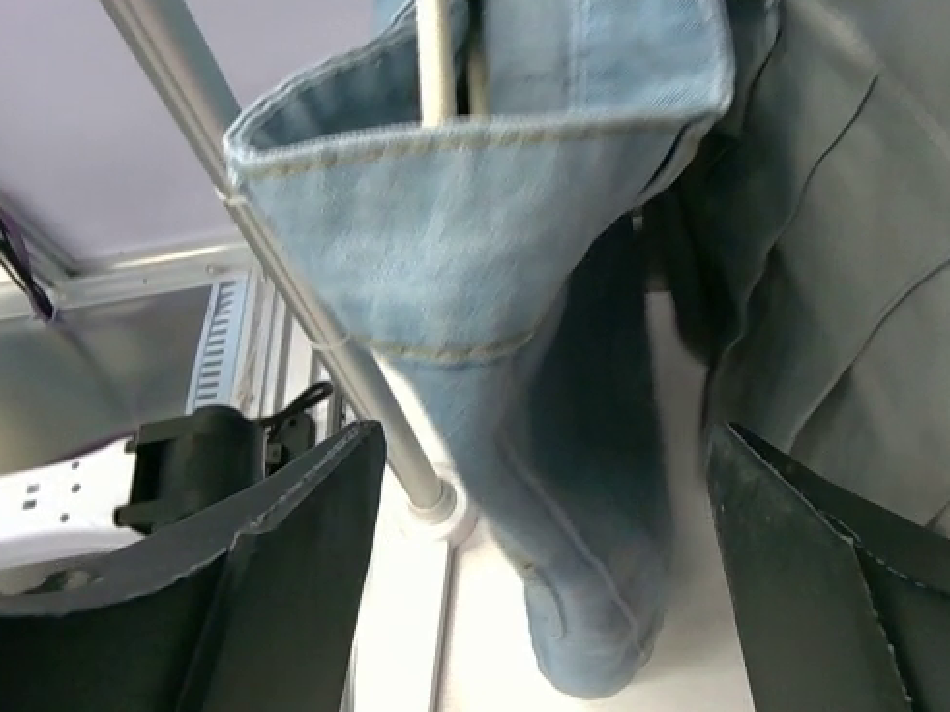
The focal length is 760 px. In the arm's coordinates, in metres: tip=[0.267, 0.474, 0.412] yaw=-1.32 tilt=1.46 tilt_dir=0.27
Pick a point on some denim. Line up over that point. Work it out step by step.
Denim: at (469, 244)
Going straight down, the gripper lands at: (542, 437)
Offset right in the picture ~ -0.005 m
Offset up in the picture ~ 0.009 m
Picture right, in the arm's axes = (cos(yaw), sin(yaw)) = (cos(-1.32), sin(-1.32)) = (0.248, -0.969)
Picture up, in the arm's axes = (-sin(yaw), cos(yaw)) = (0.969, 0.248)
Move = offset right * picture right + offset up * picture up = -0.005 * (0.248, -0.969) + 0.009 * (0.969, 0.248) = (0.007, 0.007) m
Goal = tip + move = (0.267, 0.474) + (0.007, 0.007) = (0.274, 0.481) m
Length of the move = sqrt(0.007**2 + 0.007**2) = 0.010 m
Already lined up (within 0.02 m)? 0.010 < 0.02, so yes
